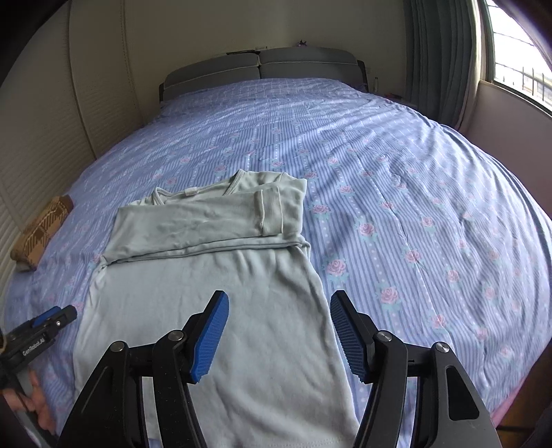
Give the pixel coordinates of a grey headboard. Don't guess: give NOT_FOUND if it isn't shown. (x=262, y=69)
